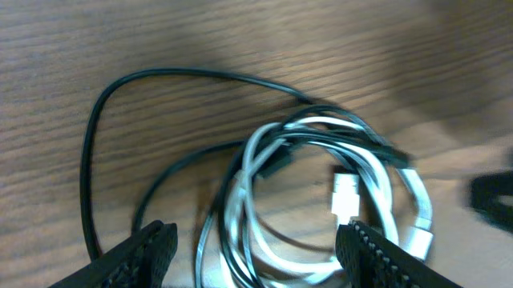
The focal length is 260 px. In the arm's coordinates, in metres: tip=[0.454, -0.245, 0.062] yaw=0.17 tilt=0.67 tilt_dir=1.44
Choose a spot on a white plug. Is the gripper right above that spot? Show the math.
White plug: pixel (345, 195)
Spot straight below the gripper: (233, 218)
Error right in the image ≈ 0.074 m
Error up in the image ≈ 0.015 m
Image right, in the arm's axes = (cos(yaw), sin(yaw)) = (cos(0.17), sin(0.17)) = (0.986, 0.169)
Image up, in the arm's axes = (-sin(yaw), cos(yaw)) = (-0.169, 0.986)
Move = error right × image right + error up × image up = 0.074 × (0.986, 0.169) + 0.015 × (-0.169, 0.986) = (0.070, 0.027) m
Target = tip + move = (0.454, -0.245) + (0.070, 0.027) = (0.524, -0.218) m
Distance to move = √(0.070² + 0.027²) = 0.075 m
Lined up (within 0.02 m)? 0.075 ≥ 0.02, so no
